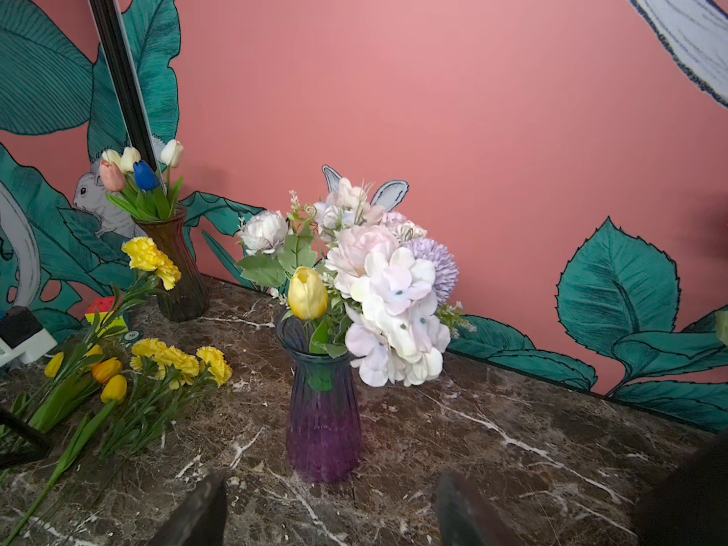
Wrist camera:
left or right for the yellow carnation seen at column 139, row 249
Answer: Left
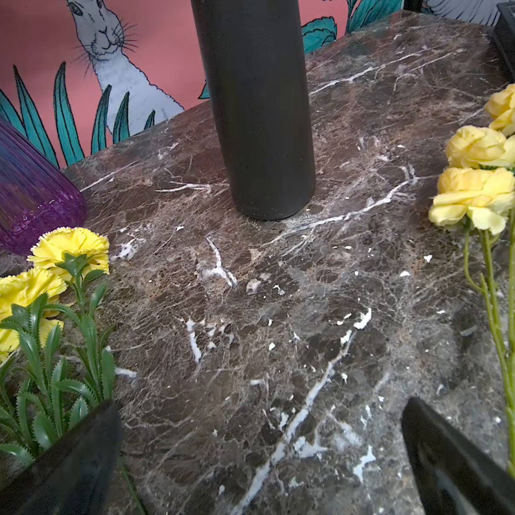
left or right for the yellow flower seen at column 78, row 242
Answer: Left
